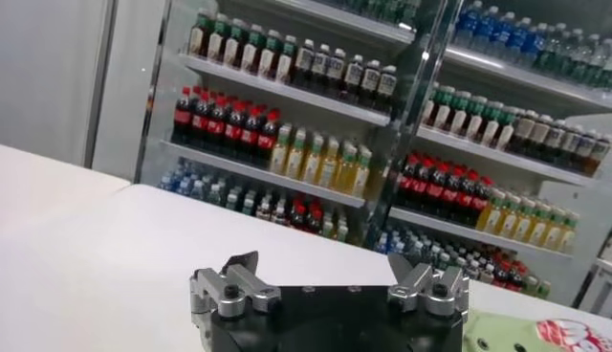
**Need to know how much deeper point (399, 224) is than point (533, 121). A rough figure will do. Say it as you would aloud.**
Twenty-six centimetres

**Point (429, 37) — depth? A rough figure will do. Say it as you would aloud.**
One hundred fifteen centimetres

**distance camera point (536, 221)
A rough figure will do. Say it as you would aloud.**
One hundred forty centimetres

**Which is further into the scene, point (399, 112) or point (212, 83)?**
Point (212, 83)

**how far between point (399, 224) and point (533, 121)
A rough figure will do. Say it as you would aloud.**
Seventy-four centimetres

